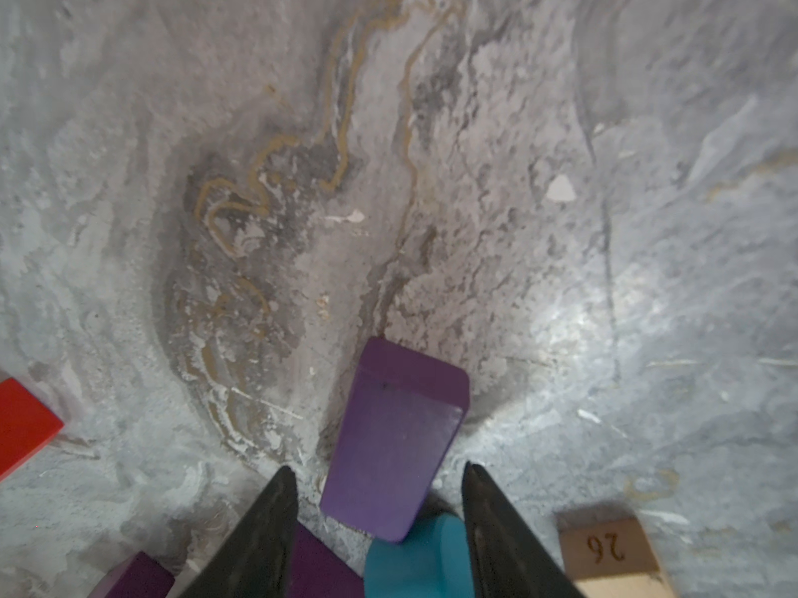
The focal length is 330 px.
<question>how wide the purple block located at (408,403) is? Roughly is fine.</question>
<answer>3 centimetres</answer>
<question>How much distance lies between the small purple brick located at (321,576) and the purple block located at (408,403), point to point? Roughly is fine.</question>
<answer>10 centimetres</answer>
